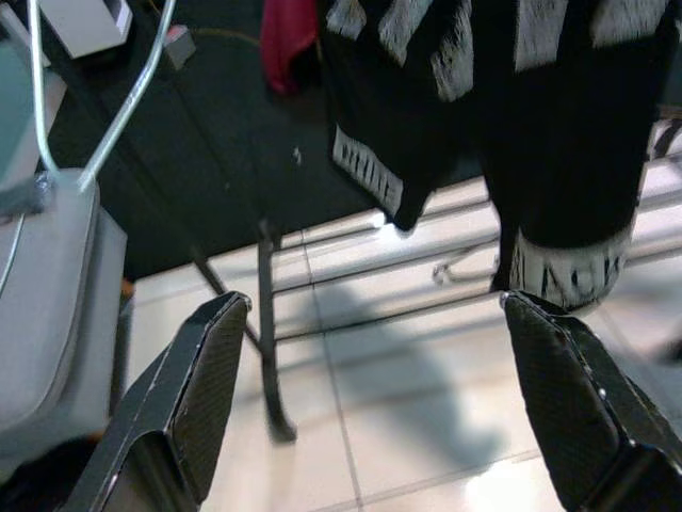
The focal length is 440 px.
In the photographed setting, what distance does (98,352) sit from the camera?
0.775 metres

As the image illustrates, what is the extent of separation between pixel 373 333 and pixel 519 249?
518 millimetres

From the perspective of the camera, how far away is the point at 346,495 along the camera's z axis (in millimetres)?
745

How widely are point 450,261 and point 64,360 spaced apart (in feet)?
2.440

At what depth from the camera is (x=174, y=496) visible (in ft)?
0.238

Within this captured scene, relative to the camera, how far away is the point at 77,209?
820 millimetres

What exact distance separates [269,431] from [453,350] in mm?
391

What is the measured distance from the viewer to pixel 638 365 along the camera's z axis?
0.771 meters

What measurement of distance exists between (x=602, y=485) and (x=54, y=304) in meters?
0.797

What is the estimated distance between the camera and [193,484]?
75 mm

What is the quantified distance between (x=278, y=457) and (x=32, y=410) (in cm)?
40.3

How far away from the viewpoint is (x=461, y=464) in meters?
0.739

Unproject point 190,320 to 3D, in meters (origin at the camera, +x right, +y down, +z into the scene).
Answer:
(-0.033, 0.014, 0.094)

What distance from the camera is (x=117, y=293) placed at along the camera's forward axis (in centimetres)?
88.2

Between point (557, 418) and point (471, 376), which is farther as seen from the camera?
point (471, 376)

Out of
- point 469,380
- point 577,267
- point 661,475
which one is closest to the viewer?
point 661,475

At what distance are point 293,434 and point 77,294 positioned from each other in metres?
0.456

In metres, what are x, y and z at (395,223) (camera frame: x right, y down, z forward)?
(0.075, -0.045, 0.643)

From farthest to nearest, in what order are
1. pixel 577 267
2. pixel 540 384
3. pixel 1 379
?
pixel 1 379
pixel 577 267
pixel 540 384

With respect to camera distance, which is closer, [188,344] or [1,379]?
[188,344]

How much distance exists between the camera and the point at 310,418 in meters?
0.832

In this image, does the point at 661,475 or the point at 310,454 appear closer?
the point at 661,475

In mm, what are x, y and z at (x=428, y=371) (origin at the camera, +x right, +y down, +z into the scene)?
(162, 228, 840)
